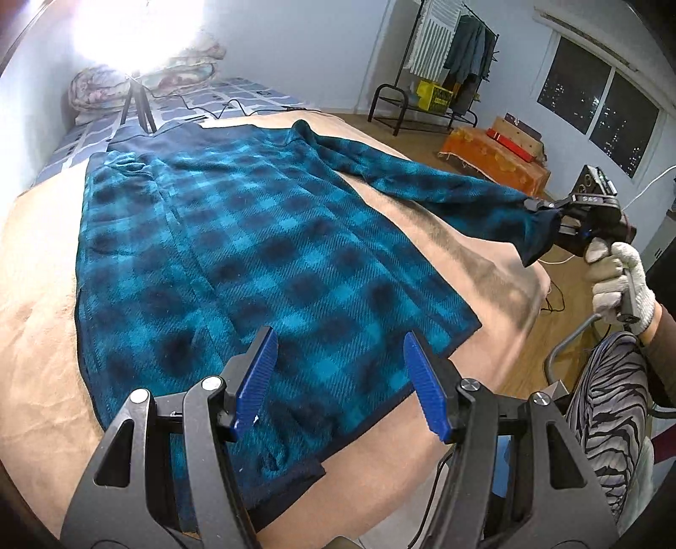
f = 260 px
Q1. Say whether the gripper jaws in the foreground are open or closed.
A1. They are open.

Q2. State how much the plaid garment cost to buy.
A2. I can't tell the garment's purchase price from the photo.

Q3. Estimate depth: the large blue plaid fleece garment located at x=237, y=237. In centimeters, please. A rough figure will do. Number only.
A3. 27

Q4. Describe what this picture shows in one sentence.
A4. A blue and black plaid garment is spread out on a tan surface in a room, with a gripper's jaws in the foreground and a gloved hand holding another gripper that grasps a sleeve at the right.

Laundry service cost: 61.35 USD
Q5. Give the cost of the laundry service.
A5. The laundry service costs 61.35 USD.

